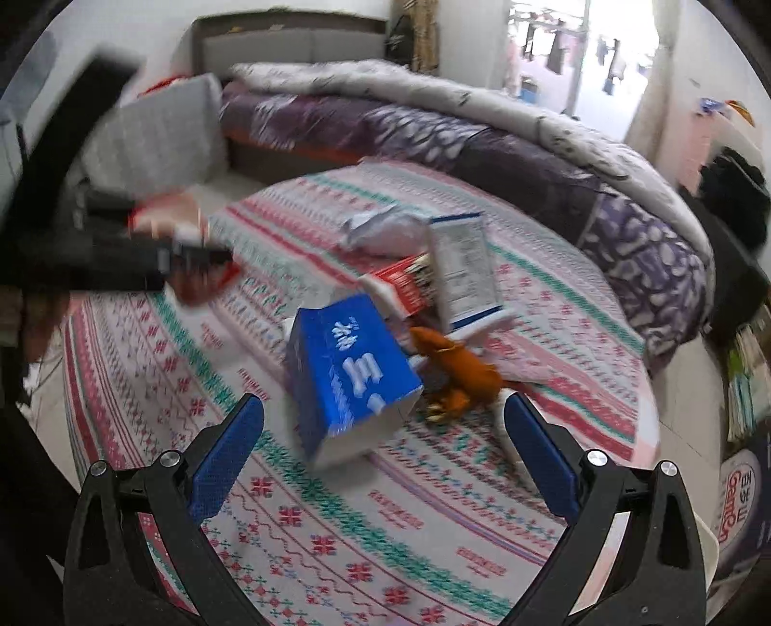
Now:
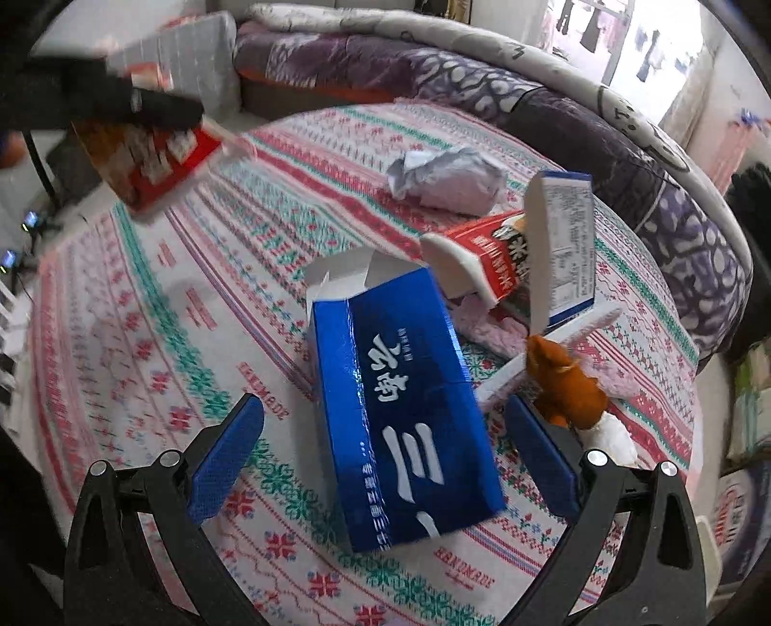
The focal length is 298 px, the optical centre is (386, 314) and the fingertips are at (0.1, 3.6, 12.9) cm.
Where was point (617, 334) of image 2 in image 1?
[535, 334]
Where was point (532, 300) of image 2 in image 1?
[440, 312]
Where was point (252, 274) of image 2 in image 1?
[246, 312]
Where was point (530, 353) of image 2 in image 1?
[414, 340]
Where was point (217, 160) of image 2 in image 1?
[215, 231]
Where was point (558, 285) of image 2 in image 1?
[456, 299]
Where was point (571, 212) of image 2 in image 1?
[461, 243]
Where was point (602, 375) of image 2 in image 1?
[508, 363]
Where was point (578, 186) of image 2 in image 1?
[469, 223]
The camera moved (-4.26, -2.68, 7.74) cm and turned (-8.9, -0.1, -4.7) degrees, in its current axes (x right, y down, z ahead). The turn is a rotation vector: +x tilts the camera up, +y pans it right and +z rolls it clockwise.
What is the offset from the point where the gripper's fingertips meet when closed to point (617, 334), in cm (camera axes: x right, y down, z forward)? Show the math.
Same point in image 1: (535, 334)
Lens distortion: too large to triangulate
Depth: about 19.1 cm
Right of the camera: about 19.1 cm
Down from the camera: about 1.7 cm
Offset = (right, down, depth) - fingertips = (19.1, 1.7, 19.1) - (0.1, 3.6, 12.9) = (19.0, -1.9, 6.2) cm
Would closing now pinch that exact spot? no
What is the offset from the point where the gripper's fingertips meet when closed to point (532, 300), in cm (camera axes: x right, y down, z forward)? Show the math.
Same point in image 1: (440, 312)
Lens distortion: too large to triangulate
Depth: about 16.6 cm
Right of the camera: about 8.9 cm
Down from the camera: about -0.8 cm
Offset = (right, down, depth) - fingertips = (8.9, -0.8, 16.6) - (0.1, 3.6, 12.9) = (8.8, -4.4, 3.7) cm
Would closing now pinch that exact spot? no
